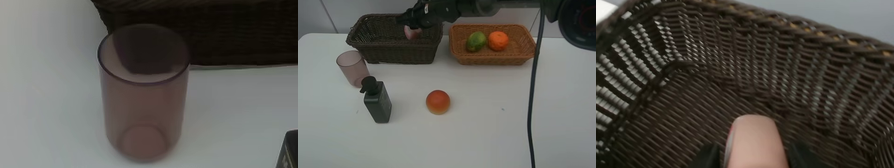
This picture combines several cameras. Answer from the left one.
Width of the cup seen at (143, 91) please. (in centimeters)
Roughly 6 cm
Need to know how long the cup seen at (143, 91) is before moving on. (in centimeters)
Roughly 11 cm
